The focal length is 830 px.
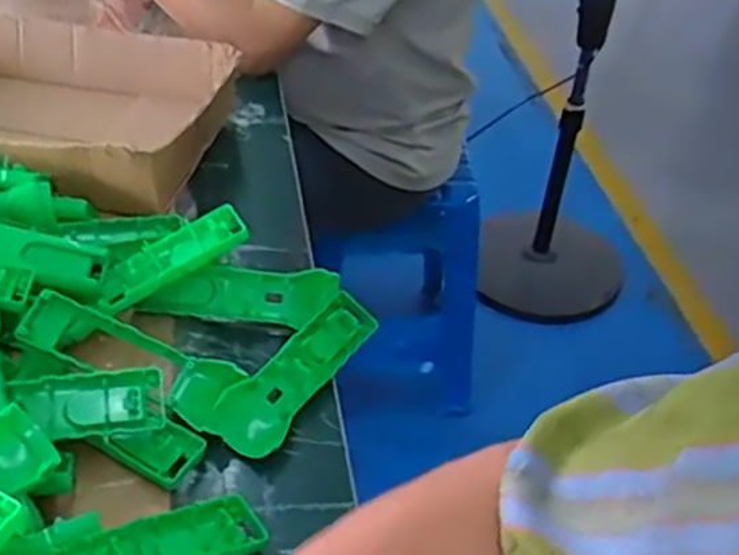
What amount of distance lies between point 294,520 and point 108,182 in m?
0.349

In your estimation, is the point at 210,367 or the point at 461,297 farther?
the point at 461,297

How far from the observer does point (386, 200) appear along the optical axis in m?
1.267

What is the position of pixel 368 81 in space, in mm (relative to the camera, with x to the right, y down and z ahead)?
(-2, -260, 1107)

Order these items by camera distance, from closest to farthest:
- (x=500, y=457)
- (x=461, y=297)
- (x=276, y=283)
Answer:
1. (x=500, y=457)
2. (x=276, y=283)
3. (x=461, y=297)

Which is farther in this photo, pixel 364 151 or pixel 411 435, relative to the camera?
pixel 411 435

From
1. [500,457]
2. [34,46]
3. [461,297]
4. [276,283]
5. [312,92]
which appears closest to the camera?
[500,457]

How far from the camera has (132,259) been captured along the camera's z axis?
634mm

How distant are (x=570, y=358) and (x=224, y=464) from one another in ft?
4.151

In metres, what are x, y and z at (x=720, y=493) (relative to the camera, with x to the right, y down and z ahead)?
(0.111, 0.068, 0.270)

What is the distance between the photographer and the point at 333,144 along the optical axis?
1.176 meters

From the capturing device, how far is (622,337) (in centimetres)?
179.5

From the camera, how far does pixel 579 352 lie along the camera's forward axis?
1.755 m

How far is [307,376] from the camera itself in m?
0.613

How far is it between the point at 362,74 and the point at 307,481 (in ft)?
2.205

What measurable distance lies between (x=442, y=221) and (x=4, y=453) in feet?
3.063

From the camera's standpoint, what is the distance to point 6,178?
2.223ft

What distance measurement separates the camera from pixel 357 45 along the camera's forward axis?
1041 millimetres

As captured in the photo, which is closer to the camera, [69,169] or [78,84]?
[69,169]

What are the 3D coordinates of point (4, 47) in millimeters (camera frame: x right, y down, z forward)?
(-406, -256, 909)

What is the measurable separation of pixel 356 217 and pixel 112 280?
70.0 cm

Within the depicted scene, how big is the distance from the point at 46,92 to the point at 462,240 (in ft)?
2.429

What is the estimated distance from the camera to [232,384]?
0.579 meters
